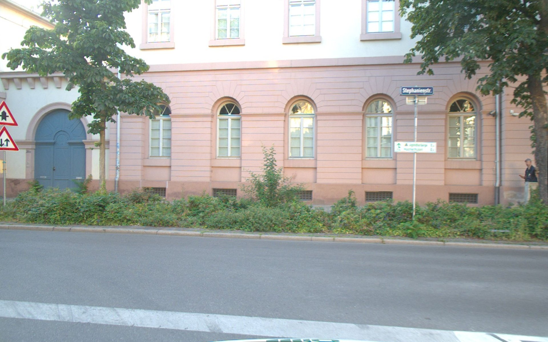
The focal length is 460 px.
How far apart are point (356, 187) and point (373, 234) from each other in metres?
6.71

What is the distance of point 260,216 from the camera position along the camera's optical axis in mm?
12120

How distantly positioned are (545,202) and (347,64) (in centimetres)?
897

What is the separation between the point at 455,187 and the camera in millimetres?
17050

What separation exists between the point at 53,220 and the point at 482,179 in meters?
14.6

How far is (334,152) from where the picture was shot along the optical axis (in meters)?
18.0

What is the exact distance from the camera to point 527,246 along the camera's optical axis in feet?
33.7

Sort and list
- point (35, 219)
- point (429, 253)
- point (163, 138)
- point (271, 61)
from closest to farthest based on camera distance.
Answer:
1. point (429, 253)
2. point (35, 219)
3. point (271, 61)
4. point (163, 138)

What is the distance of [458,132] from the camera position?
1765cm

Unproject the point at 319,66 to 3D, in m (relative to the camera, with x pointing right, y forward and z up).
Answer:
(1.62, 18.13, 3.82)

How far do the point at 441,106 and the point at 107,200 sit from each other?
12155mm

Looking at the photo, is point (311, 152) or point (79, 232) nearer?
point (79, 232)

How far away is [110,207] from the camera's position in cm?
1295

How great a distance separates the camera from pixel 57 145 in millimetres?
21082

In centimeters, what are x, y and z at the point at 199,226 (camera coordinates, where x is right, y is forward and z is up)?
(-210, 1219, -147)

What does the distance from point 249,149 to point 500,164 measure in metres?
9.48

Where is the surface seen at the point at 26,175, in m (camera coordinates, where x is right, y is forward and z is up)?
(-11.49, 21.02, -0.34)

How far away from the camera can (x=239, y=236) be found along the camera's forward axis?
11.2 meters

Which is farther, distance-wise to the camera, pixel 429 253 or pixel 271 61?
pixel 271 61

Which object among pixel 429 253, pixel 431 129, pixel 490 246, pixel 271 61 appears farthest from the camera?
pixel 271 61

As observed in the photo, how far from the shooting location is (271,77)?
18530 millimetres

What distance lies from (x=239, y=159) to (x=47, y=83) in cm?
965

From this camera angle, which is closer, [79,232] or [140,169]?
[79,232]
